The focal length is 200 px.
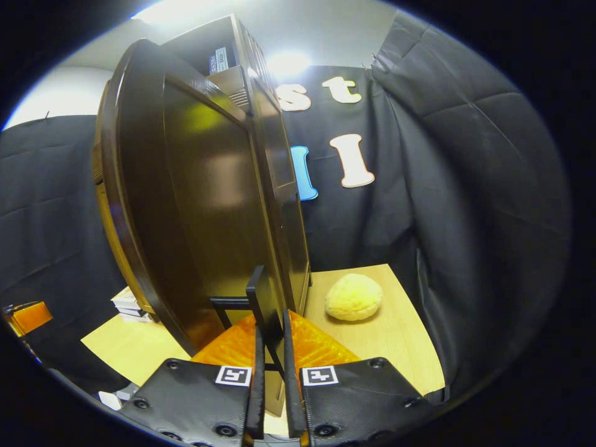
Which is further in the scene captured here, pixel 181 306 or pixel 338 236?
pixel 338 236

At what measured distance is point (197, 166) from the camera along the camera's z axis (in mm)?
138

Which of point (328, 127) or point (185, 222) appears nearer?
point (185, 222)

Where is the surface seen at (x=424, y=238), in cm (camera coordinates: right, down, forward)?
(59.9, 7.2, 80.3)

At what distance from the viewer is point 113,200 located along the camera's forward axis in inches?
2.75

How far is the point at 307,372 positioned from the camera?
0.064 m

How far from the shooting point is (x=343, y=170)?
3.049 feet

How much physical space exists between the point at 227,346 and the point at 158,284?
0.056 m

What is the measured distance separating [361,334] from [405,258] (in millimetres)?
647

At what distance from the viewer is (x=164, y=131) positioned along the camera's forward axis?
0.316ft

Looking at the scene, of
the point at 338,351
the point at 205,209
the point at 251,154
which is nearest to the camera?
the point at 338,351

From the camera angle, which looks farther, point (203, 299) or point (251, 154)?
point (251, 154)

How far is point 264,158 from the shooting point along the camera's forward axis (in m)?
0.303

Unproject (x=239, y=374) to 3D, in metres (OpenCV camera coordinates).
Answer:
(-0.022, 0.073, 0.059)

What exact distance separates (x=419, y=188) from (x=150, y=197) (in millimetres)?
966

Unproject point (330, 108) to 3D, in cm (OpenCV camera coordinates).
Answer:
(18.8, -67.0, 86.9)

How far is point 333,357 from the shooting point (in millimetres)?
79

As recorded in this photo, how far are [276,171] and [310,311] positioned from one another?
487 millimetres

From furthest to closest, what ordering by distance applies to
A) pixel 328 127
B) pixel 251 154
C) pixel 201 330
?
pixel 328 127 → pixel 251 154 → pixel 201 330

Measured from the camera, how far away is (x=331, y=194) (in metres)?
0.958

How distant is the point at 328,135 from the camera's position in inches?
35.51

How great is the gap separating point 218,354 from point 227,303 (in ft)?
0.183

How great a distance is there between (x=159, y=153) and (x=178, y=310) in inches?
4.49
